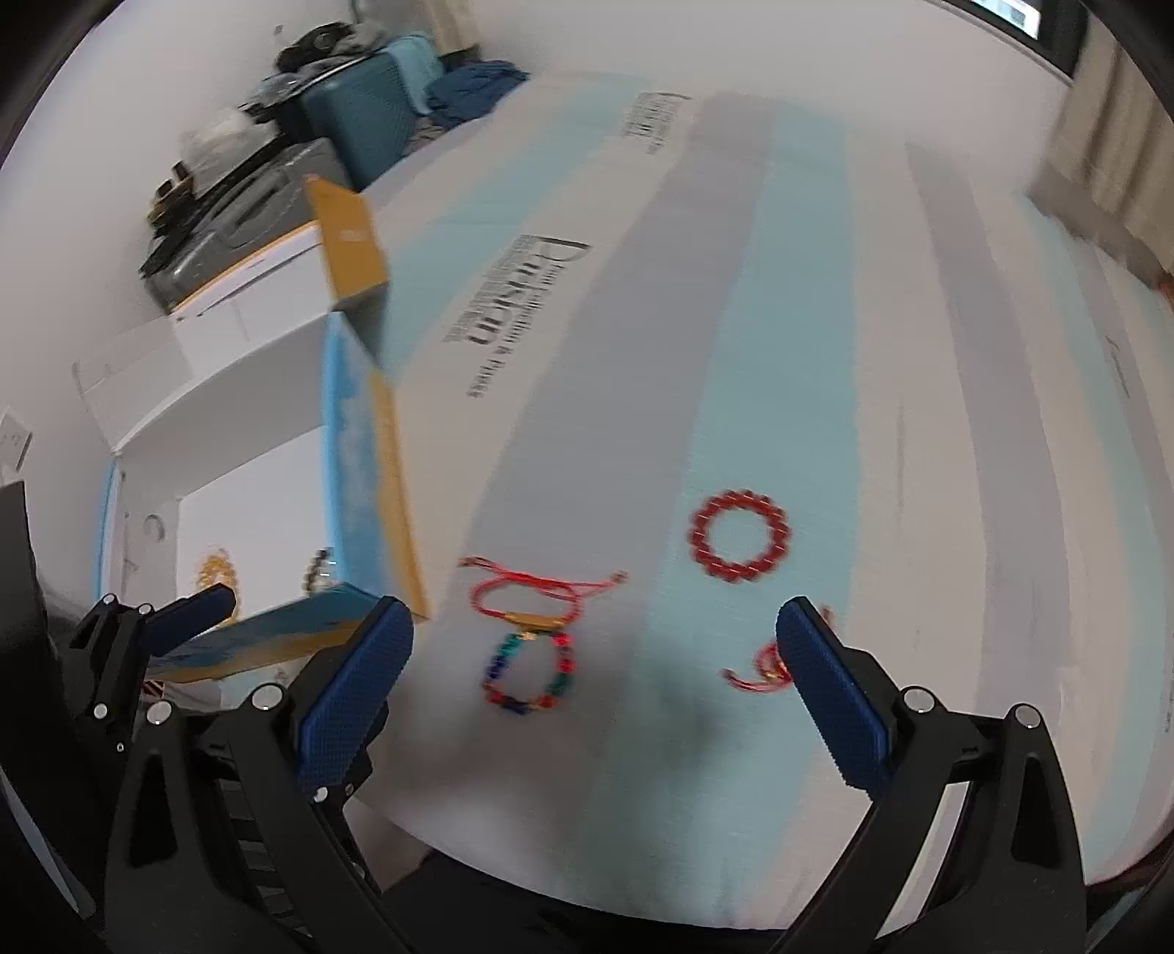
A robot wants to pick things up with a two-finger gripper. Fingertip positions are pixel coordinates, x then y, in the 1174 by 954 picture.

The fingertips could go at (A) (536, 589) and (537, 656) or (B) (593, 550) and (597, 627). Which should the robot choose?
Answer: A

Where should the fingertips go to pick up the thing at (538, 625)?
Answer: [[533, 644], [538, 599]]

